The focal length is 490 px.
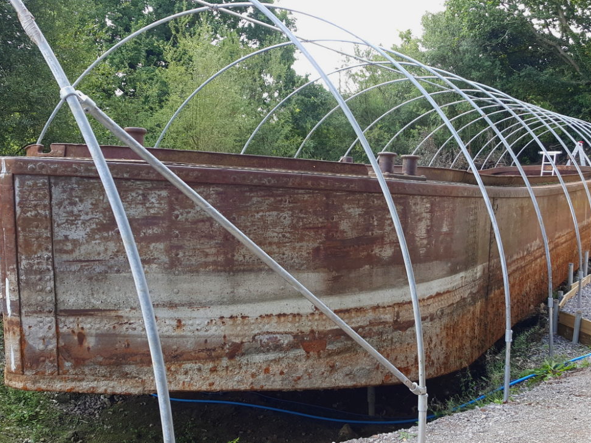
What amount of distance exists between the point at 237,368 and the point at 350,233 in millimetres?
1513

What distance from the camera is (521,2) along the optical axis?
2448 cm

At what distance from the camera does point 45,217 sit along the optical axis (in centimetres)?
377

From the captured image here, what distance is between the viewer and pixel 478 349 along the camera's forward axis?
580cm

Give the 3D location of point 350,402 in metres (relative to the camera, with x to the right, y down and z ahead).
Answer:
(0.63, 2.07, 5.58)

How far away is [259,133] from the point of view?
23.3 metres

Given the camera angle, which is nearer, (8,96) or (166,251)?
(166,251)

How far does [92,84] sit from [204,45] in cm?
529

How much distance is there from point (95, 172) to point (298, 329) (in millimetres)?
2084

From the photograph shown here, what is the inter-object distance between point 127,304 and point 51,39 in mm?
12294

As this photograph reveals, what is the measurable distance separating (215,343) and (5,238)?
180 cm

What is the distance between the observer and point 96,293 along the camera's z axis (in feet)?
12.7

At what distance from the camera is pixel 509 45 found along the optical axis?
2516cm

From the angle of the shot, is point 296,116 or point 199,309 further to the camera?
point 296,116

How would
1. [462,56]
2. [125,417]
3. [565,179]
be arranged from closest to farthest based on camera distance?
[125,417], [565,179], [462,56]

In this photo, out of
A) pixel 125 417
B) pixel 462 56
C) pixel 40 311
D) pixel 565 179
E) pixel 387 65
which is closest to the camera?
pixel 40 311

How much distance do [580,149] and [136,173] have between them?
12.2m

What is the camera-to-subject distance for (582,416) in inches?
154

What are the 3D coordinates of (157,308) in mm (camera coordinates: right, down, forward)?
(-1102, 695, 3952)

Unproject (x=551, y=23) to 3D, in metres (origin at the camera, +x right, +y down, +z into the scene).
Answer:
(13.01, -10.08, 24.52)

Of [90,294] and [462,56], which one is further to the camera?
[462,56]

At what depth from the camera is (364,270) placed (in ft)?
14.8

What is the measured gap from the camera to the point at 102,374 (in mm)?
3912
